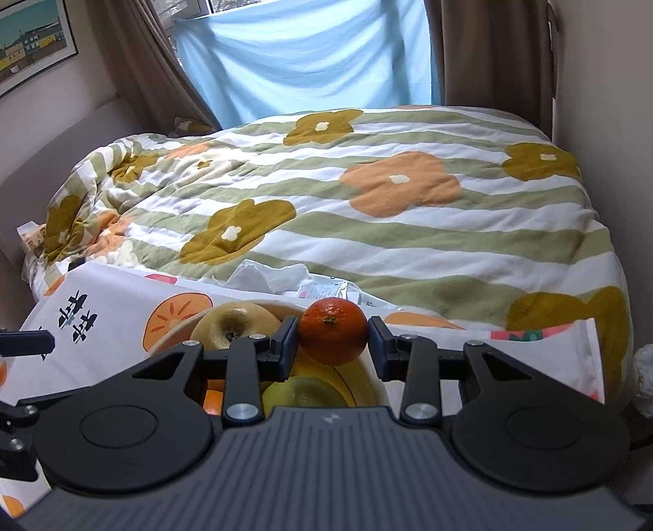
farther-by the surface at [248, 149] vs the surface at [177, 228]:
25.2 centimeters.
measured depth of the surface at [414, 96]:
125.4 centimeters.
Euclidean distance the surface at [414, 96] to the surface at [551, 271]:
113.5 centimeters.
the surface at [164, 116] z distance from camera:
151.5 centimeters.
straight-line distance the surface at [500, 228] to the surface at [248, 149]:
88.7 centimeters.
the surface at [551, 271] distance from viewpoint:
41.3 centimeters.
distance from camera to the surface at [304, 236]:
61.0 centimeters.
the surface at [500, 228] camera range:
51.3 centimeters.
